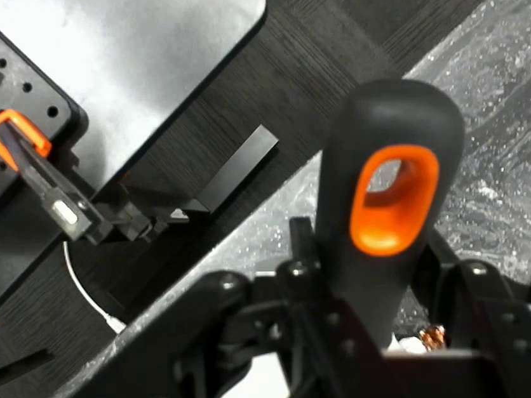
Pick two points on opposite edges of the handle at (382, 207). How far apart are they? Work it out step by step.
Physical span ≈ 3.6 cm
Edges: (319, 183), (431, 227)
Span in the image = √((431 - 319)² + (227 - 183)²) = 120 px
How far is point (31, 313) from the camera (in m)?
1.427
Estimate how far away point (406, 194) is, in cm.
13.2
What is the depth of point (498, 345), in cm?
8.9
